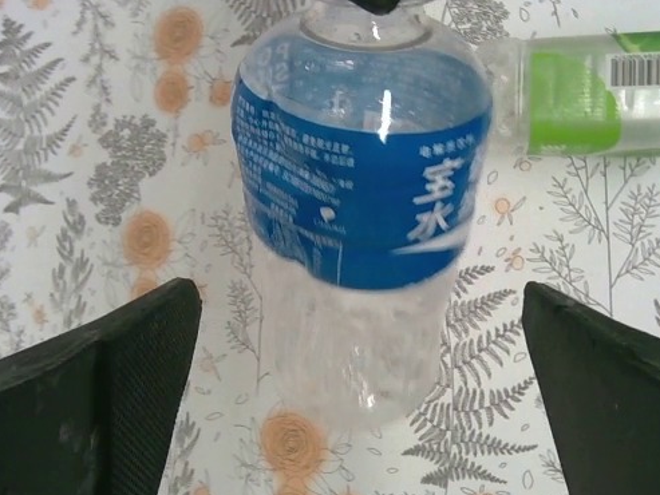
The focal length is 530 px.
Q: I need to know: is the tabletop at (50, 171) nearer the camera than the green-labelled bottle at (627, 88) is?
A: No.
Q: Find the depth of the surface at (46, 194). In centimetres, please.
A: I'd estimate 40.7cm.
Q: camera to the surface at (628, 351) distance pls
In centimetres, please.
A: The camera is 9.0cm from the surface at (628, 351).
